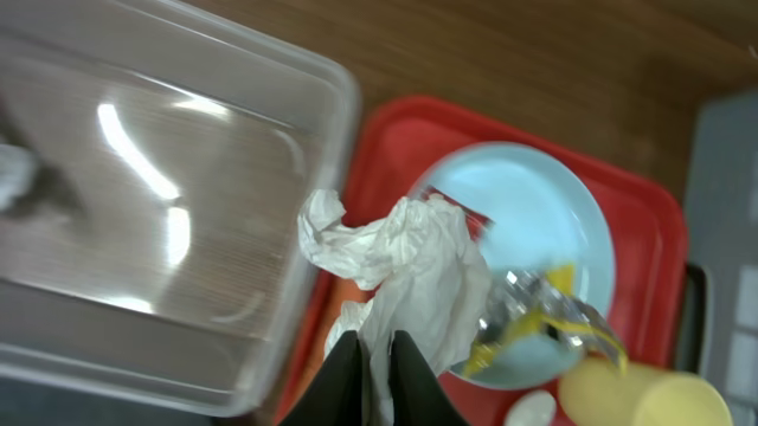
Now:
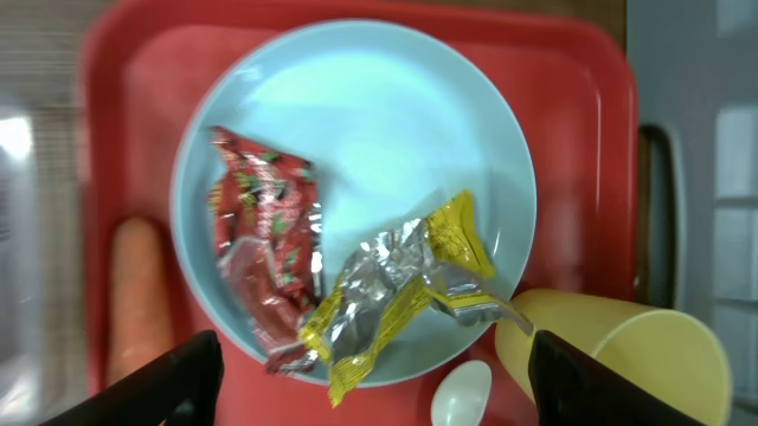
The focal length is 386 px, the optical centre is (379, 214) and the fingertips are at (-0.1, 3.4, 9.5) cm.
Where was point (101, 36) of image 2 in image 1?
[384, 113]
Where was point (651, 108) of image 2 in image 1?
[695, 254]
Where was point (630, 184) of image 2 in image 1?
[673, 300]
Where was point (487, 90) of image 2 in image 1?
[592, 207]
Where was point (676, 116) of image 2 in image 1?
[713, 264]
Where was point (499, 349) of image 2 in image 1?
[561, 394]
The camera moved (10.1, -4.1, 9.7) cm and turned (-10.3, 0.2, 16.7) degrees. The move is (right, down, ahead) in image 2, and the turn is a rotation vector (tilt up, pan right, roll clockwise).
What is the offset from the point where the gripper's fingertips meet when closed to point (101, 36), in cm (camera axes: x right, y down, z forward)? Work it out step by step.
In image 1: (384, 113)
Lens distortion: small
Without the rotation = (384, 113) rotated by (10.3, -0.2, -16.7) degrees = (341, 39)
Disparity in x = 341 - 101 = 240 px
Pixels from centre = 341 - 379 = -38 px
Depth = (focal length × move right - pixels from centre × move ahead) / disparity = (386 × 10.1 - (-38) × 9.7) / 240 = (3898.6 - (-368.6)) / 240 = 4267.2 / 240 = 17.8 cm
Right of the camera ≈ -13.0 cm
Down from the camera ≈ -8.4 cm
Offset = (right, down, depth) - fingertips = (-13.0, -8.4, 17.8) - (-0.1, 3.4, 9.5) = (-12.9, -11.8, 8.3) cm
Between the fingers? no
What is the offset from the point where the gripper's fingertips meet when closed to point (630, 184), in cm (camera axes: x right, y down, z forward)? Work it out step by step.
In image 1: (673, 300)
Lens distortion: too large to triangulate
Depth ≈ 23.0 cm
Right of the camera = (x - centre x) × depth / focal length = (630 - 379) × 23.0 / 386 = 15.0 cm
Down from the camera = (y - centre y) × depth / focal length = (184 - 214) × 23.0 / 386 = -1.8 cm
Offset = (right, down, depth) - fingertips = (15.0, -1.8, 23.0) - (-0.1, 3.4, 9.5) = (15.1, -5.2, 13.5) cm
Between the fingers? no
